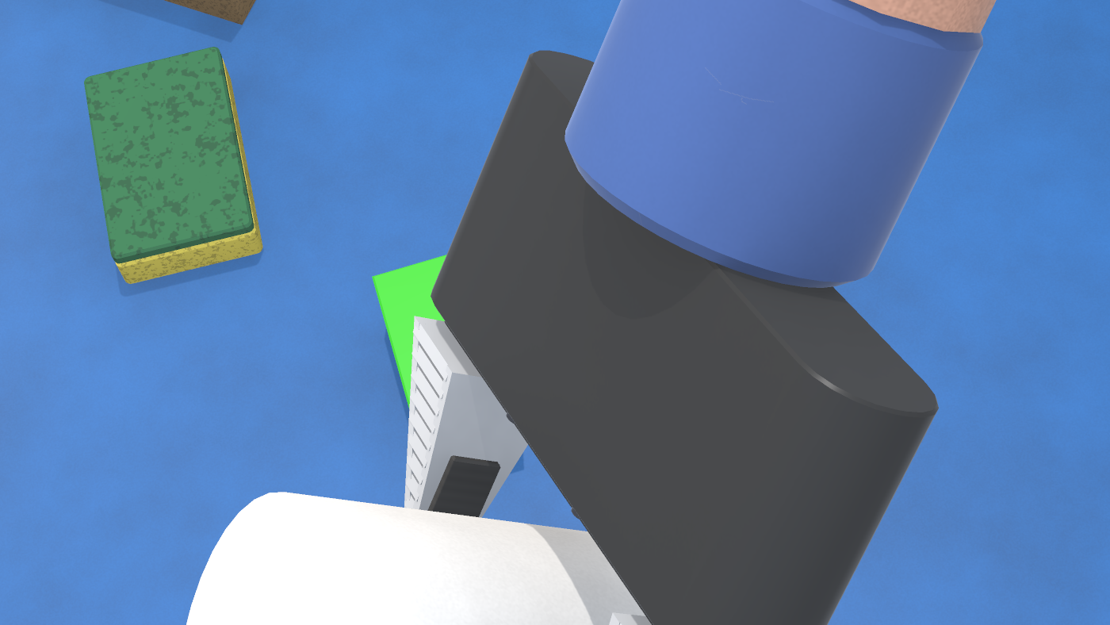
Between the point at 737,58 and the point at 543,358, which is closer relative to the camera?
the point at 737,58

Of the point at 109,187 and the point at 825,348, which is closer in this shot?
the point at 825,348

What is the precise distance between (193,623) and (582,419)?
0.338ft

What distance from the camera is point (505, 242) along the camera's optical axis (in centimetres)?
48.4

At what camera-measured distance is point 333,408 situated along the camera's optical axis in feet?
3.05

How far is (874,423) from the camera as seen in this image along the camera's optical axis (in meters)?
0.39

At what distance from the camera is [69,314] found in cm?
95.9

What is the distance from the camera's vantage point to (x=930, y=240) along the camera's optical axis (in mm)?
939

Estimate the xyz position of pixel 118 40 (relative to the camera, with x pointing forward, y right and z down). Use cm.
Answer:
(101.7, -18.7, -11.7)

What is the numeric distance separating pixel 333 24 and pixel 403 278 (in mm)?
155

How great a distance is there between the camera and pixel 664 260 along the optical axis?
1.420 ft

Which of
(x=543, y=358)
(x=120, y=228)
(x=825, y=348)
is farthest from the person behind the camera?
(x=120, y=228)

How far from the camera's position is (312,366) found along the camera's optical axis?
36.93 inches

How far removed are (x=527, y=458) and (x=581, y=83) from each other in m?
0.44

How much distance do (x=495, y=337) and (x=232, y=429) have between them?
0.46 m

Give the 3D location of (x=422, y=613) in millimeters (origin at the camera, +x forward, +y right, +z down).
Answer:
(444, -25, 56)

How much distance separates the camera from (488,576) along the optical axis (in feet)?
1.51

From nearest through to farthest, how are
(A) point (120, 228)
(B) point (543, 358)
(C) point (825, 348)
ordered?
1. (C) point (825, 348)
2. (B) point (543, 358)
3. (A) point (120, 228)

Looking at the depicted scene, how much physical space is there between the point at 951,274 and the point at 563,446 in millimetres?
505

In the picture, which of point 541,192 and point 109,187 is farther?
point 109,187

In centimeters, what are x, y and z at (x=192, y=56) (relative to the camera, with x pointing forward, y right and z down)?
(98.0, -15.0, -10.6)

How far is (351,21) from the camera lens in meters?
1.01

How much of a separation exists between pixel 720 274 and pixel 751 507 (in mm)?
43
